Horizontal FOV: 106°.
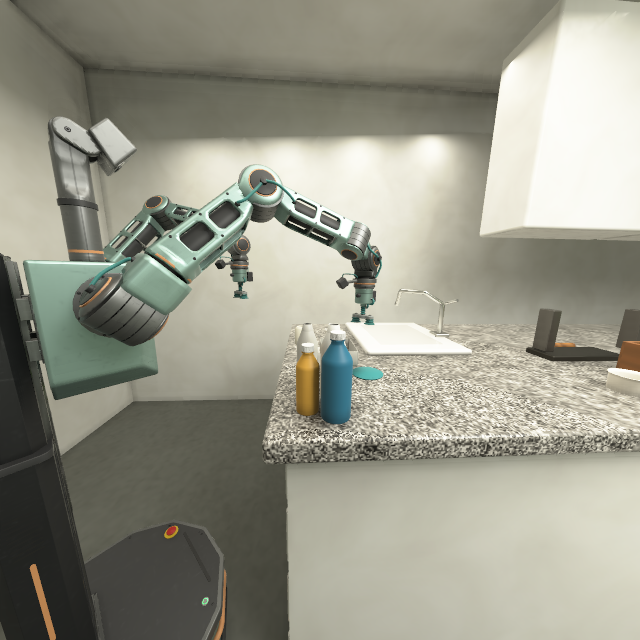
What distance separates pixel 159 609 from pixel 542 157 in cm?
239.2

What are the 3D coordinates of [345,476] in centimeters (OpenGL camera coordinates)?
(6.3, -38.9, -59.7)

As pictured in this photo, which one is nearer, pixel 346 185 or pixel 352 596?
pixel 352 596

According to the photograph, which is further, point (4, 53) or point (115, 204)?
point (115, 204)

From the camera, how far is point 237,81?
75.01 inches

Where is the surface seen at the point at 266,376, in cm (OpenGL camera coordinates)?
(-53.5, -56.6, -240.4)

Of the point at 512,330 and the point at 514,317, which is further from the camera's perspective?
the point at 514,317

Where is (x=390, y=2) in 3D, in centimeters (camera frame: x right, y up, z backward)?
(39.9, 179.8, -136.0)

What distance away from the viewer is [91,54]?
67.58 inches

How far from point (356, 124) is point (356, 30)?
21.09 inches

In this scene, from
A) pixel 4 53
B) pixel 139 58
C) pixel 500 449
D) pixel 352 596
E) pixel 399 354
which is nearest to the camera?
pixel 500 449

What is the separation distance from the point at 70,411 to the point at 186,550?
1568 mm

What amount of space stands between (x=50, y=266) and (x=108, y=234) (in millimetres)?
2233

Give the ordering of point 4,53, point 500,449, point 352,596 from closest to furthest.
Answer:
point 500,449 < point 352,596 < point 4,53

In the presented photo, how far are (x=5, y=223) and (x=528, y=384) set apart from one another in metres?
2.65

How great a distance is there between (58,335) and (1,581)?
0.49 m

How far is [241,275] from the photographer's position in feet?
2.85

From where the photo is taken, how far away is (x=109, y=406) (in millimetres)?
2083

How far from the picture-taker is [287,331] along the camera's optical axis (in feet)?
7.63

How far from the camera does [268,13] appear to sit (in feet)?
4.68

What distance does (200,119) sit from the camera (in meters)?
1.94

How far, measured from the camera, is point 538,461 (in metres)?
0.62

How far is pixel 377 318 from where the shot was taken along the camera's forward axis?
7.727 feet
